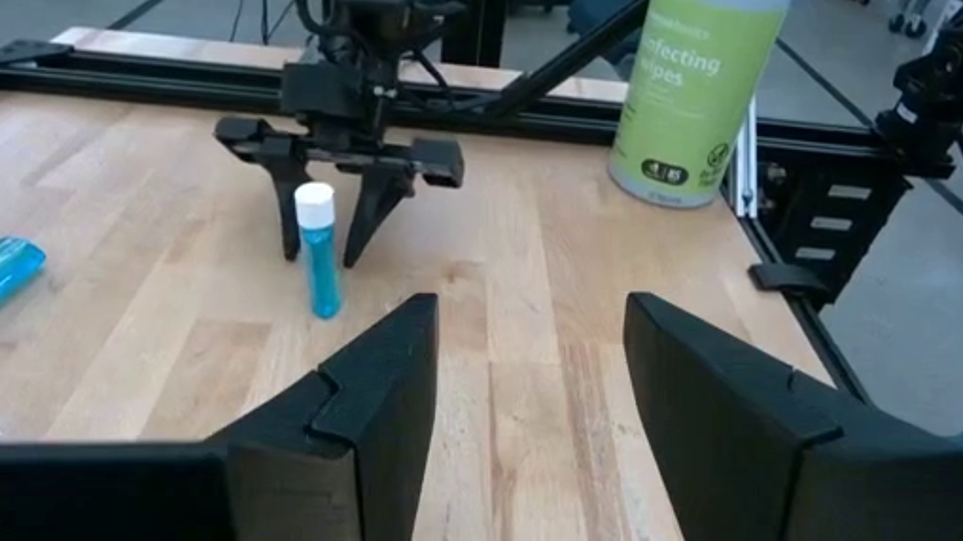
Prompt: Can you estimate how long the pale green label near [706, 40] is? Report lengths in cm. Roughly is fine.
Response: 17 cm

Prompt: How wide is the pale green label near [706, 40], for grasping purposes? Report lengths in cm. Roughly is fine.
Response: 10 cm

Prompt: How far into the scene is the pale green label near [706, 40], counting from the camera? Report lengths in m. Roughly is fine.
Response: 0.48 m

